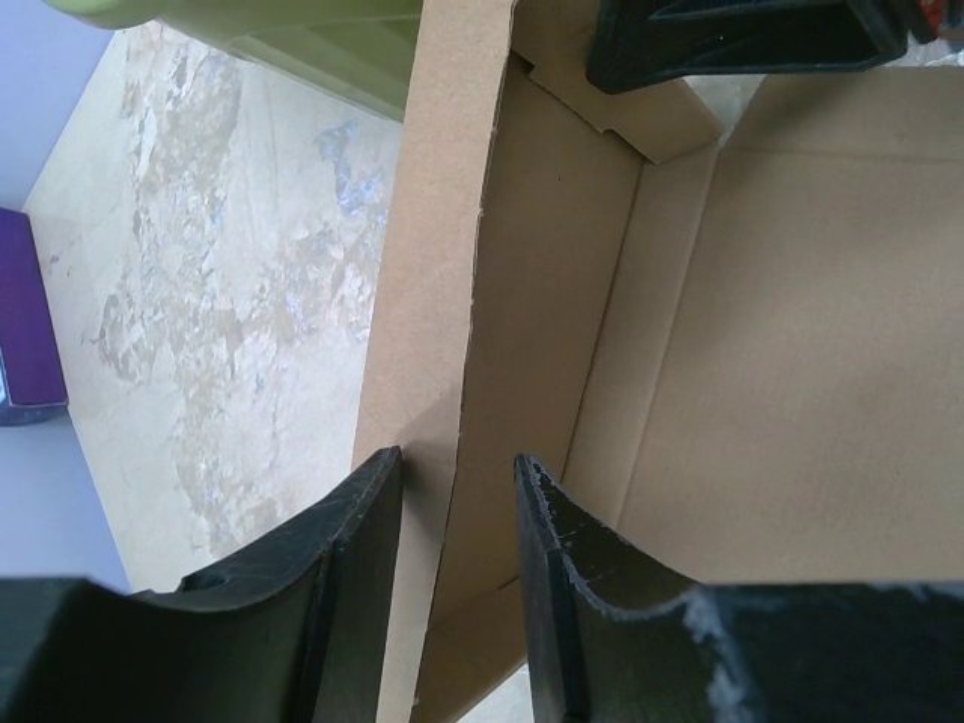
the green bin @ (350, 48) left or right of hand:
left
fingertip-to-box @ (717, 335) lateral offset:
97mm to the right
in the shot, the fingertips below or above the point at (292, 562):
above
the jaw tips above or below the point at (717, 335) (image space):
below
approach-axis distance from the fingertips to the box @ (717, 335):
79mm
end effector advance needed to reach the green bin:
124mm
